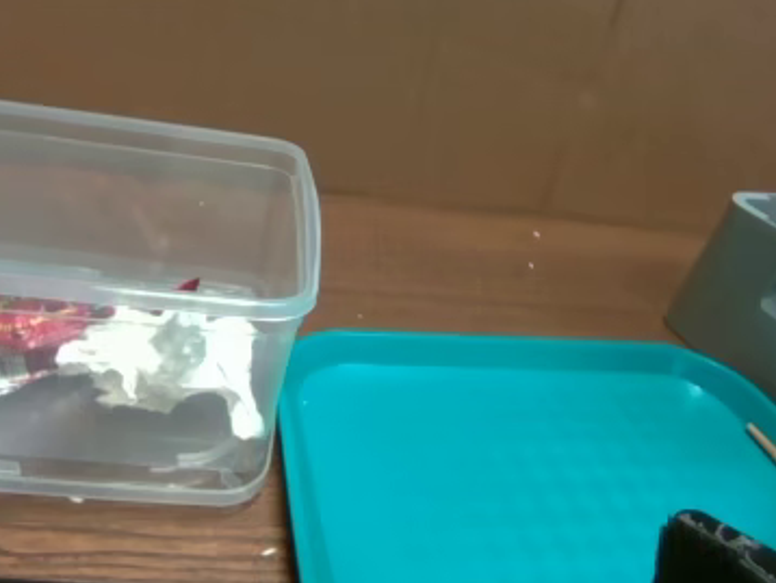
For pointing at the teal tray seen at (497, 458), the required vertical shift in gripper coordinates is down.
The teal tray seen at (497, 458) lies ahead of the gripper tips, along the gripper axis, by 21.7 cm.
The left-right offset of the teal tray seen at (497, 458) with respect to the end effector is 9.0 cm right.
